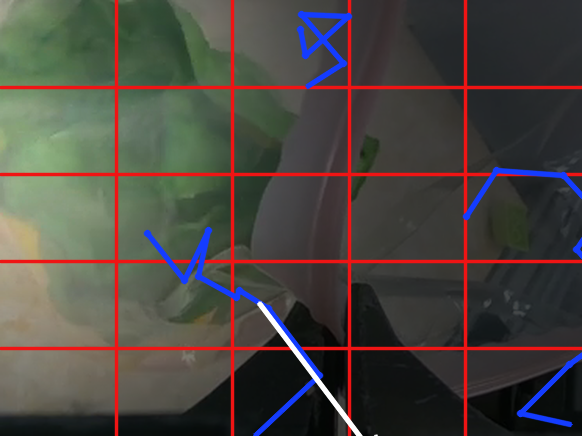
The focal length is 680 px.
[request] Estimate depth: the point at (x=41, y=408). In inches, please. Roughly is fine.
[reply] around 16 inches
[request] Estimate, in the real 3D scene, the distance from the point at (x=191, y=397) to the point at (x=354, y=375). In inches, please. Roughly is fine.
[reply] around 15 inches
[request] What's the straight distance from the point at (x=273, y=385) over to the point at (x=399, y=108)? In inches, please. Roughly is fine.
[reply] around 23 inches
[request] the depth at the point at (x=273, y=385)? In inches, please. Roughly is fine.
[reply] around 3 inches
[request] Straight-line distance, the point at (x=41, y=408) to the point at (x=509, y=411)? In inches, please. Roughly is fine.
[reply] around 13 inches
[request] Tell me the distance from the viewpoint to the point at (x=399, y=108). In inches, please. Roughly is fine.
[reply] around 25 inches
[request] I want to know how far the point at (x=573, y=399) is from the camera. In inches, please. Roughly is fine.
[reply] around 18 inches
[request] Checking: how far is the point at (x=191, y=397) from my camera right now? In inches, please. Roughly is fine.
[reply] around 18 inches
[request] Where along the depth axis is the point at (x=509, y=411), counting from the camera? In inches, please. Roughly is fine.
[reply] around 20 inches
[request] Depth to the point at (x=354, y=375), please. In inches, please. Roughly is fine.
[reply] around 4 inches
